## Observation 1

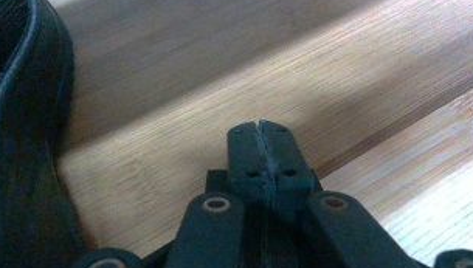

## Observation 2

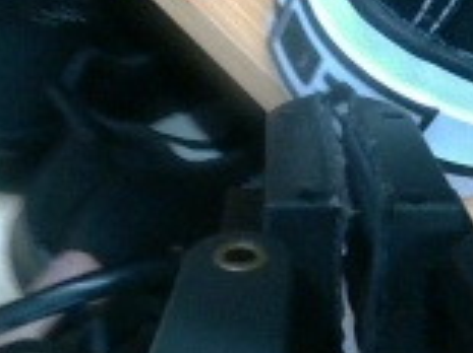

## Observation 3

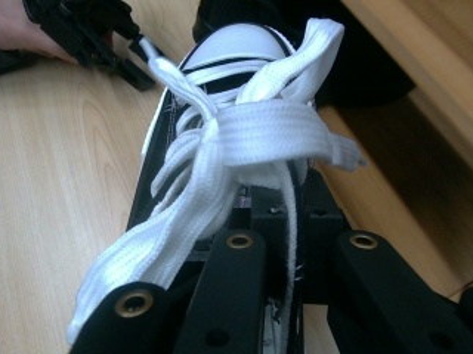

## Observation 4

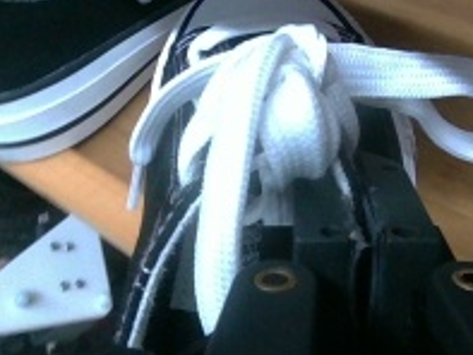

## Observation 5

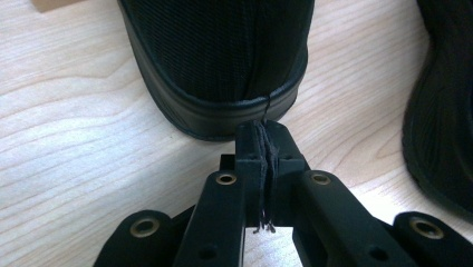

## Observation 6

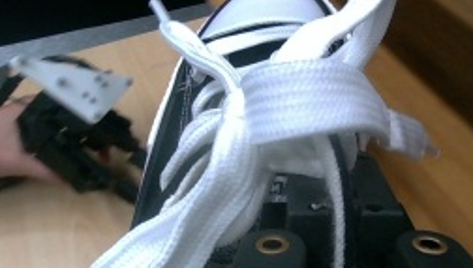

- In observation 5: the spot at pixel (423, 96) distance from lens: 0.15 meters.
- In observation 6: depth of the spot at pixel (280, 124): 0.09 meters.
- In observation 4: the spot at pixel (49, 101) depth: 0.20 meters.
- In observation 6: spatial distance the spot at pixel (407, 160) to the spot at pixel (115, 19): 1.31 meters.
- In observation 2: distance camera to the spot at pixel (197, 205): 0.20 meters.
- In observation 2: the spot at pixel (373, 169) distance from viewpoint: 0.08 meters.
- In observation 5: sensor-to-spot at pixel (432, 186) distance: 0.13 meters.
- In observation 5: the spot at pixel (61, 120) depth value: 0.13 meters.
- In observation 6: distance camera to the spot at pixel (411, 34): 0.30 meters.
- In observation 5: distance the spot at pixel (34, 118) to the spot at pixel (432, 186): 0.22 meters.
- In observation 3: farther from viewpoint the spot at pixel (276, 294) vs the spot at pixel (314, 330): The spot at pixel (314, 330).
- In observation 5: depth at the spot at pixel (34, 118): 0.13 meters.
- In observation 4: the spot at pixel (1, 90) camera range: 0.19 meters.
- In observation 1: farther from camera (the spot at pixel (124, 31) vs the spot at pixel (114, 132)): The spot at pixel (124, 31).
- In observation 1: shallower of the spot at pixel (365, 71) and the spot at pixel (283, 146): The spot at pixel (283, 146).
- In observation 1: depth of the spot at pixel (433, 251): 0.10 meters.
